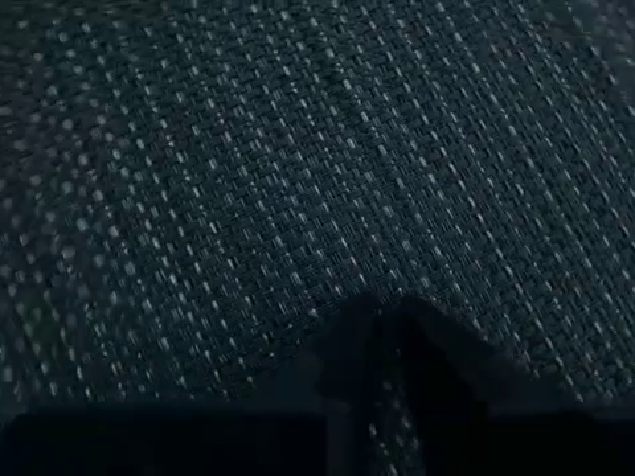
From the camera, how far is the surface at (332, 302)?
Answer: about 10.8 centimeters
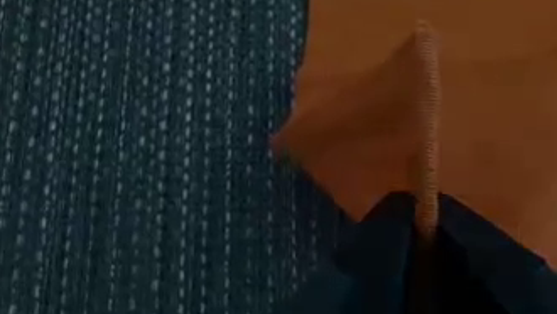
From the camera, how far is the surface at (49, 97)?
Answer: about 21.0 centimeters
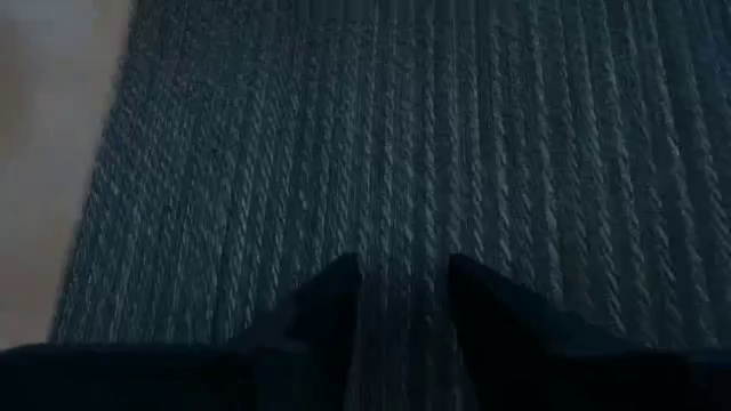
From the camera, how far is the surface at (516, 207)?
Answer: about 11.3 centimeters
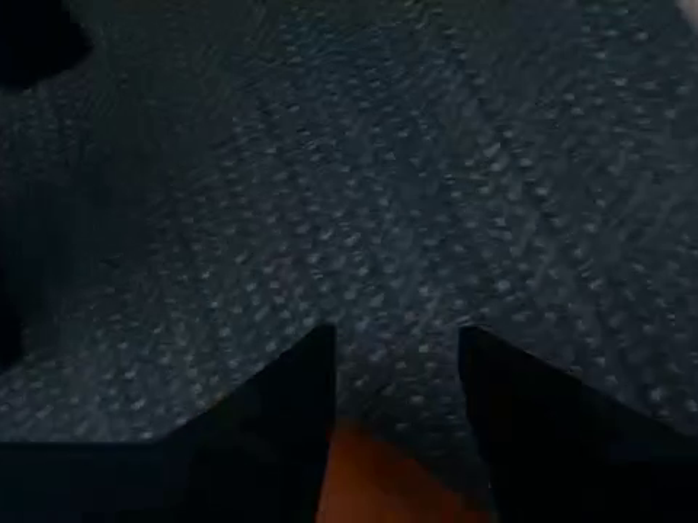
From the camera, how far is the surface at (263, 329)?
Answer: about 14.7 centimeters
